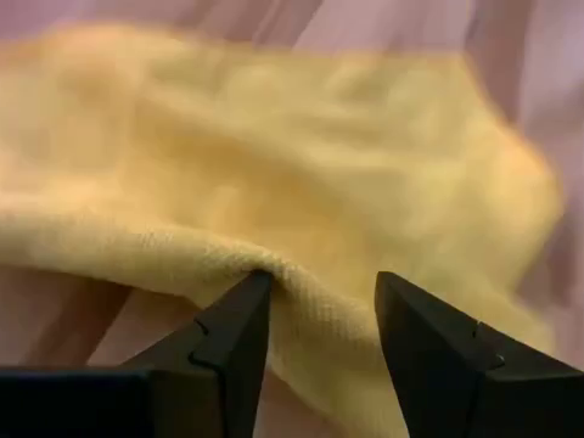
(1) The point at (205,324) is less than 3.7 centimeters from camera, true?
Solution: No
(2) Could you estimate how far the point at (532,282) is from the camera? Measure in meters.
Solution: 0.186 meters or so.
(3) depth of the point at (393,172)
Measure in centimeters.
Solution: 17.8 centimeters.
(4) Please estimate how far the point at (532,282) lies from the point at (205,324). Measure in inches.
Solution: Roughly 6.8 inches.
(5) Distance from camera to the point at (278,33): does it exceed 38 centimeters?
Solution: No
